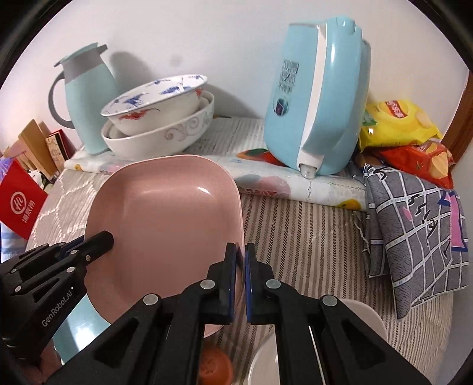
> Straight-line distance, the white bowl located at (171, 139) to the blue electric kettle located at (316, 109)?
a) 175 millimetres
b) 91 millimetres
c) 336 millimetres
a
